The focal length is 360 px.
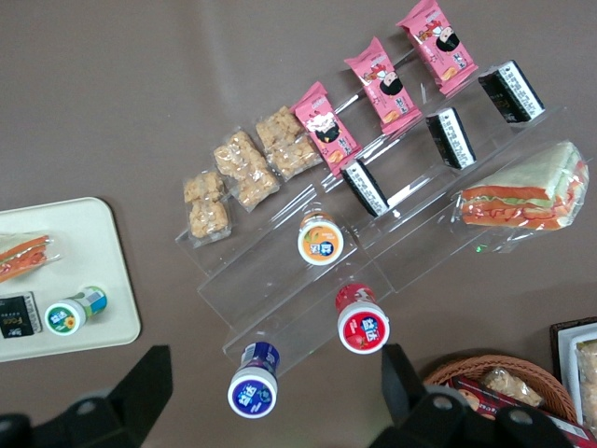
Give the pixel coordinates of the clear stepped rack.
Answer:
[373,242]

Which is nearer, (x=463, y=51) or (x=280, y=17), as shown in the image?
(x=463, y=51)

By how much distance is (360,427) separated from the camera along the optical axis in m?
0.67

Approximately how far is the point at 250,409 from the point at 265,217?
29.7 cm

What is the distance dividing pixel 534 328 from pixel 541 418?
651 mm

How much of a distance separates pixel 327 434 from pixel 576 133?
0.67m

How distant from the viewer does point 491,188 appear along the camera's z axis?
0.39m

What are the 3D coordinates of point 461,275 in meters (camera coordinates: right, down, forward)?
(0.271, 0.087, 0.610)

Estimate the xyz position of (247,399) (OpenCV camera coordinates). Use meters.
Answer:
(-0.061, 0.196, 0.400)

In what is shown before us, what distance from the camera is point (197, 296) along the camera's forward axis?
63.0 centimetres

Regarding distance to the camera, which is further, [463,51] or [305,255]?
[463,51]

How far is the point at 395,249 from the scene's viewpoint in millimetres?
603

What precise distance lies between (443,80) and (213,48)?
0.35 meters

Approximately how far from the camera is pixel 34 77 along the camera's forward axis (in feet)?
1.87

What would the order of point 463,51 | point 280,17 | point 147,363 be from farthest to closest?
point 280,17 → point 463,51 → point 147,363

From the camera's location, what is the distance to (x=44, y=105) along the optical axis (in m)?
0.58

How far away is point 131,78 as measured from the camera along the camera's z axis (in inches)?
22.34

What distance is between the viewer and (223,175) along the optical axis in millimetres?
572
